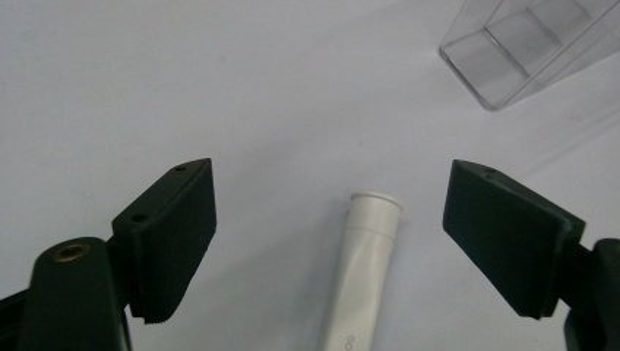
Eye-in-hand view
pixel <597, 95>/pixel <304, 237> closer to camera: pixel <304, 237>
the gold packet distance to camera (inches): Gold packet not found
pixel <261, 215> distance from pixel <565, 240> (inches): 5.1
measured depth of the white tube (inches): 5.5
